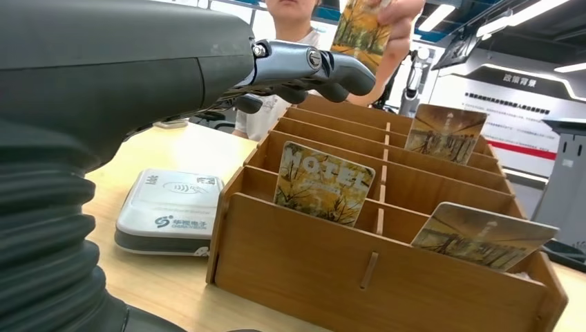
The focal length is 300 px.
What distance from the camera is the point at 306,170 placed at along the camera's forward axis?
16.6 cm

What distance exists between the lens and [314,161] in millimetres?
162
